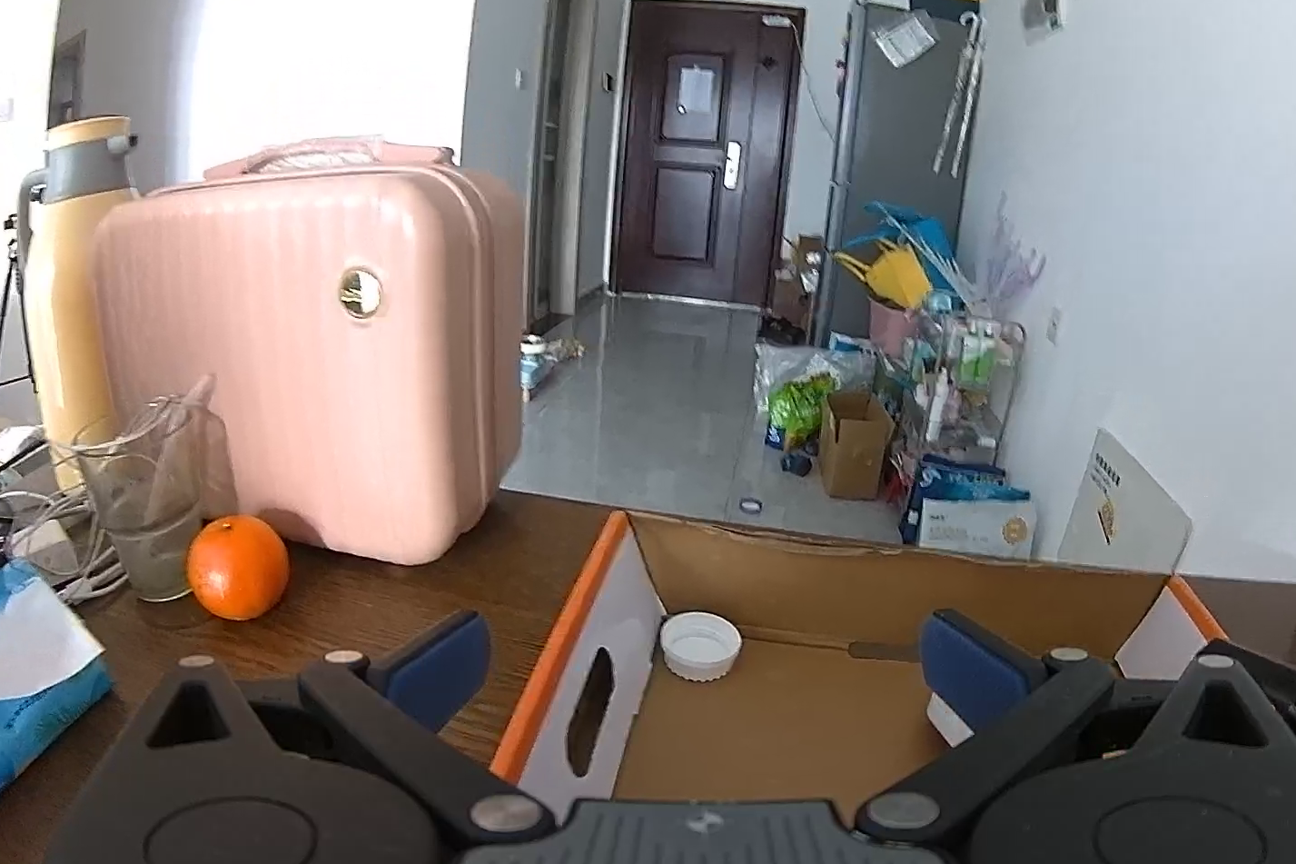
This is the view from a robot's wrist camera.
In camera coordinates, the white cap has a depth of 34cm.
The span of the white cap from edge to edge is 4cm.
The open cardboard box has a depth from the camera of 35cm.
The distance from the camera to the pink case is 33cm.
